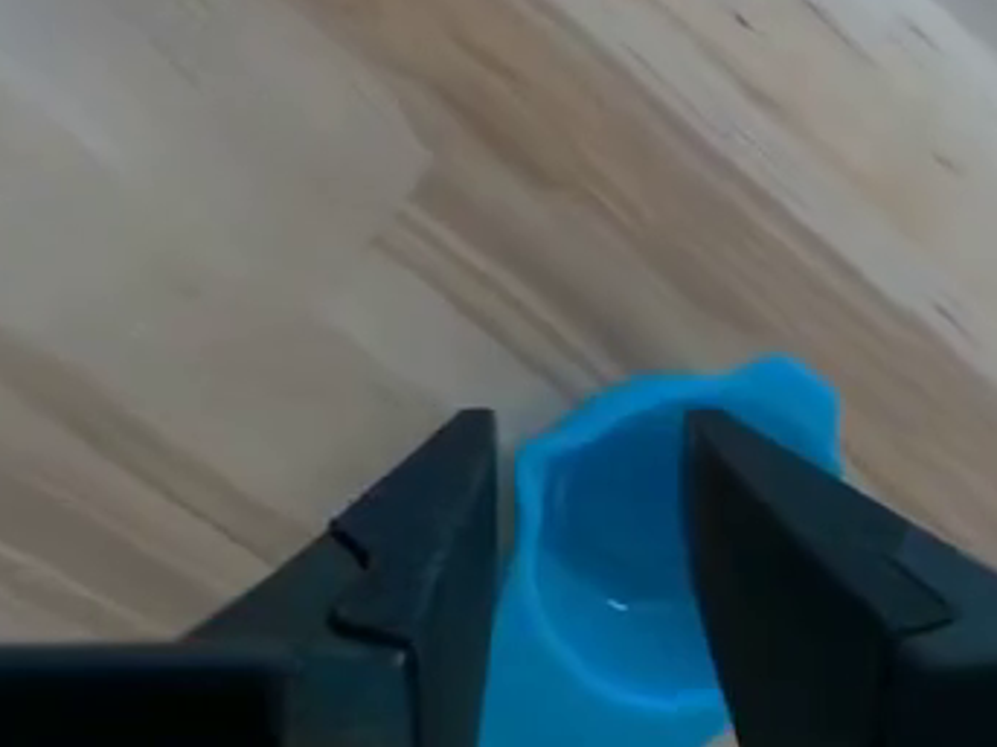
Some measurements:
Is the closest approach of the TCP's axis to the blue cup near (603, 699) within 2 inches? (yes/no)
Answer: no
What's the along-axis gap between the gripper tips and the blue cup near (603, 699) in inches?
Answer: 1.4 inches
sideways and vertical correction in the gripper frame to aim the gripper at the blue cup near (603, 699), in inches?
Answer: right: 0.2 inches / down: 2.9 inches
